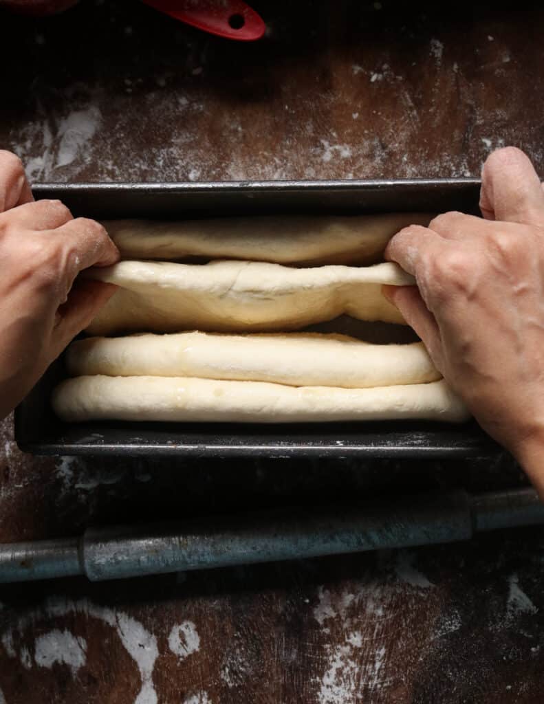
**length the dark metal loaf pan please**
It's 0.241 meters long.

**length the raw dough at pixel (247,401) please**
It's 0.199 meters long.

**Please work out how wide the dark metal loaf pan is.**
Probably around 0.136 meters.

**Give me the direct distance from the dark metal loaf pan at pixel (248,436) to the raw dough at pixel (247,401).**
About 0.022 meters.

